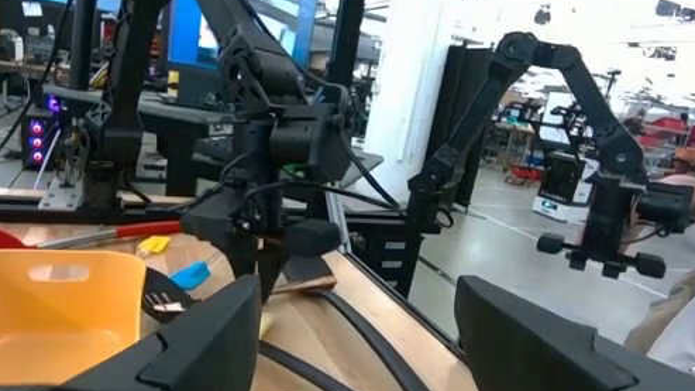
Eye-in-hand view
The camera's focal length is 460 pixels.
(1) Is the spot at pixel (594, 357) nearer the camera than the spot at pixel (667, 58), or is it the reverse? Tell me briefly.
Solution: The spot at pixel (594, 357) is nearer.
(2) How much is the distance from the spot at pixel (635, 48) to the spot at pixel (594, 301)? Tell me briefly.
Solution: I get 312 cm.
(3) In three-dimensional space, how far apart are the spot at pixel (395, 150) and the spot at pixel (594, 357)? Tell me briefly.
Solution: Around 416 cm, point to point.
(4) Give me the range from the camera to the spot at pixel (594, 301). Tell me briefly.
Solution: It's roughly 256 cm from the lens.
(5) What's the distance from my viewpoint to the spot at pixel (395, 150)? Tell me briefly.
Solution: The depth is 419 cm.
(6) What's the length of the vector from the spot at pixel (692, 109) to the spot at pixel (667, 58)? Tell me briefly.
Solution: It comes to 52 cm.
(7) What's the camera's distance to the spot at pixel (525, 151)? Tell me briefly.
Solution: Looks like 477 cm.
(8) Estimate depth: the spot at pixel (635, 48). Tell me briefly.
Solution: I'd say 455 cm.
